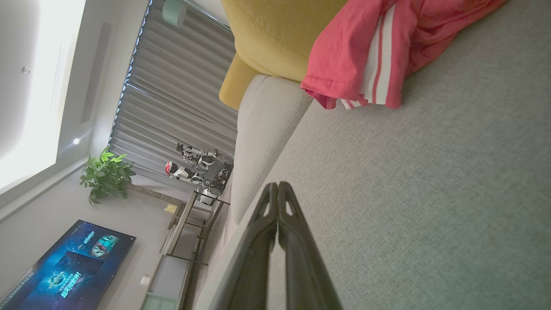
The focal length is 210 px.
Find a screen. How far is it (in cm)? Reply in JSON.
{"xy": [64, 267], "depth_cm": 212.1}
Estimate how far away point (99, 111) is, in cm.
338.8
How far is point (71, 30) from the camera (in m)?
2.22
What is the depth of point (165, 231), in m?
3.08
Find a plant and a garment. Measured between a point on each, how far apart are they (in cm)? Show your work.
Plant: pixel (105, 174), depth: about 307.4 cm
Garment: pixel (370, 48), depth: about 19.2 cm
Gap in the image plane: about 260.4 cm
Depth gap = 307.4 - 19.2 = 288.2 cm
Straight-line distance = sqrt(gap in the image plane^2 + depth gap^2) = sqrt(260.4^2 + 288.2^2) = 388.4 cm
